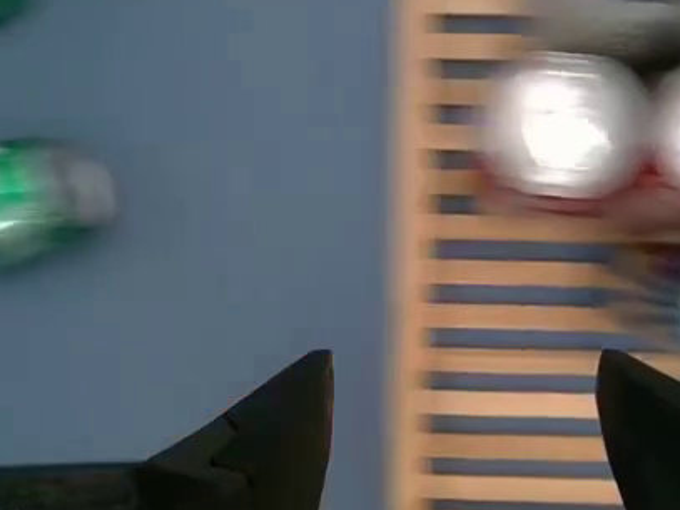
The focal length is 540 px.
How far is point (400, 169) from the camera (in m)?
0.313
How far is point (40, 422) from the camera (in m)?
0.342
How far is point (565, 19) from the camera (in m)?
0.210
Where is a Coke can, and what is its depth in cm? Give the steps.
Location: (565, 122)
Opposite edges: (482, 124), (645, 140)
Size in pixels = √((645 - 482)² + (140 - 124)²) = 164 px
Real size ≈ 6.1 cm
Distance from the camera = focal length · real size / size in pixels = 540 · 6.1 / 164 = 20.1 cm
